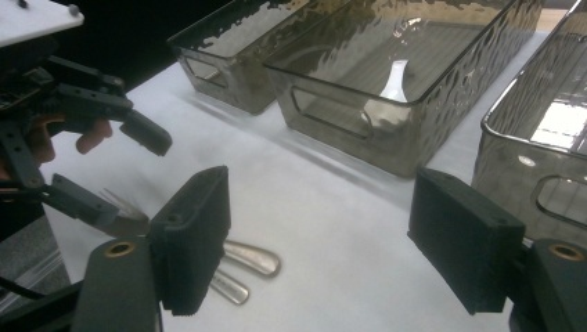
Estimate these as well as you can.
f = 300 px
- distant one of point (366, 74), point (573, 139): Point (366, 74).
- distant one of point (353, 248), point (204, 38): Point (204, 38).
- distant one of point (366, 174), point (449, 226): Point (366, 174).
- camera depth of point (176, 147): 13.9 inches.
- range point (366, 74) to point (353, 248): 8.7 inches.
